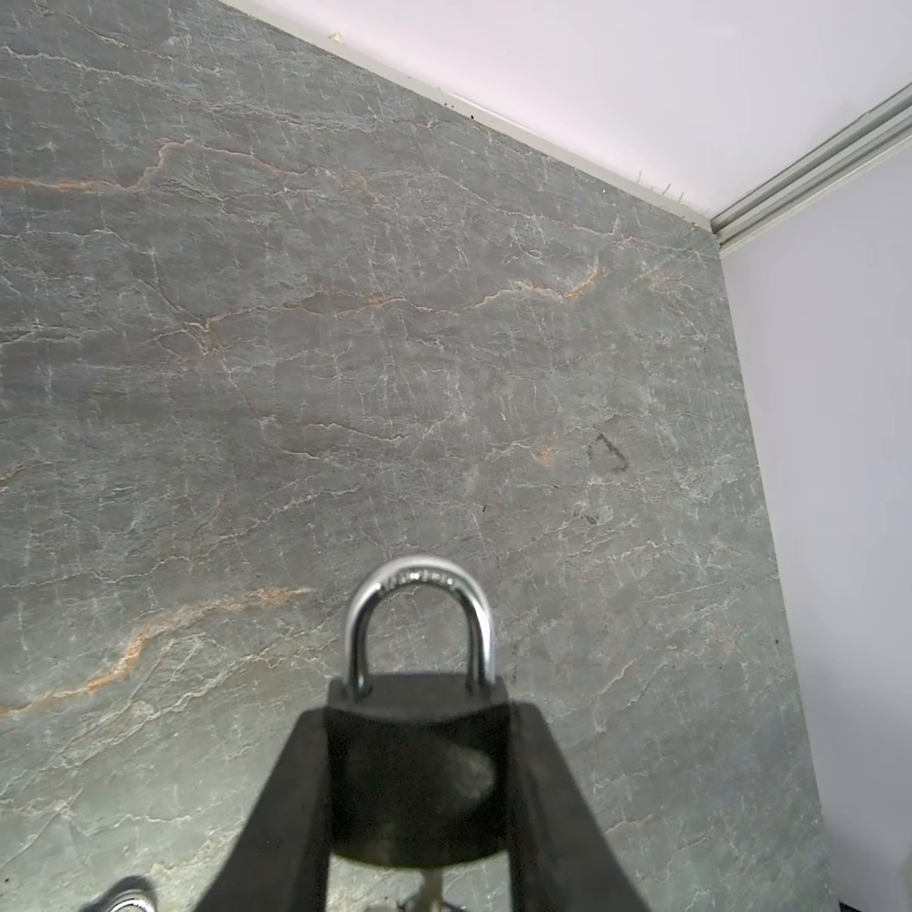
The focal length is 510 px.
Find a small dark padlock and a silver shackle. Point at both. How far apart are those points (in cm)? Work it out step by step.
Small dark padlock: pixel (416, 729), depth ≈ 8.3 cm
Silver shackle: pixel (410, 571), depth ≈ 8.7 cm
Difference in the image plane ≈ 2.3 cm
Depth difference = 8.7 − 8.3 = 0.4 cm
Total distance = √(difference in the image plane² + depth difference²) = √(2.3² + 0.4²) = 2.3 cm
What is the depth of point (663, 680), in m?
0.43
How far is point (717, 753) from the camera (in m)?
0.44
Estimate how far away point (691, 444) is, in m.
0.52
